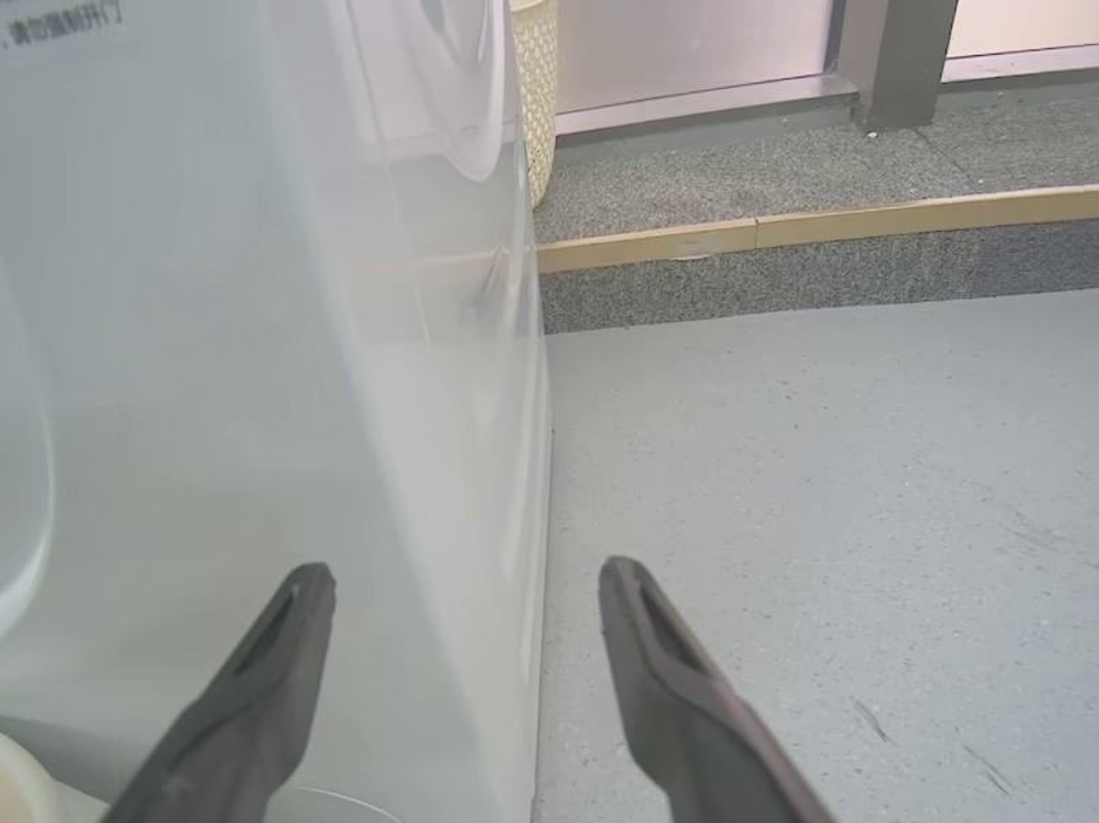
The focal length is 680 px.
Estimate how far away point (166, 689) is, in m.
0.256
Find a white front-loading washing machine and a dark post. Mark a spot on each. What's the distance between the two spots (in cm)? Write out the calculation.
White front-loading washing machine: at (209, 406), depth ≈ 15.7 cm
Dark post: at (893, 55), depth ≈ 79.2 cm
Difference in the image plane ≈ 77.5 cm
Depth difference = 79.2 − 15.7 = 63.5 cm
Straight-line distance = √(difference in the image plane² + depth difference²) = √(77.5² + 63.5²) = 100.2 cm
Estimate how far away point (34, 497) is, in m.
0.212
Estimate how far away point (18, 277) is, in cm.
13.9
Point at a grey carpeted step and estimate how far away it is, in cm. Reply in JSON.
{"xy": [965, 129], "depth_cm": 79.6}
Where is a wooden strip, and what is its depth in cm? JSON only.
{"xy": [965, 210], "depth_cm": 68.7}
